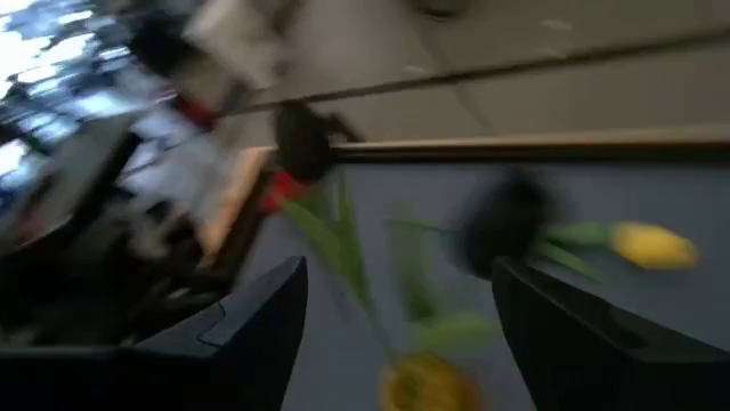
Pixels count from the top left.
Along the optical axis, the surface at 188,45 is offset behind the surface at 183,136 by 0.90 m.
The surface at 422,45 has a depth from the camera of 2.04 m.
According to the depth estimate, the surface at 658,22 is 1.33 m from the camera.
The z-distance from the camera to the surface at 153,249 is 0.37 m.
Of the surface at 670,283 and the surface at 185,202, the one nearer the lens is the surface at 670,283.
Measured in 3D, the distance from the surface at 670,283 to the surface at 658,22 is 1.47 m.
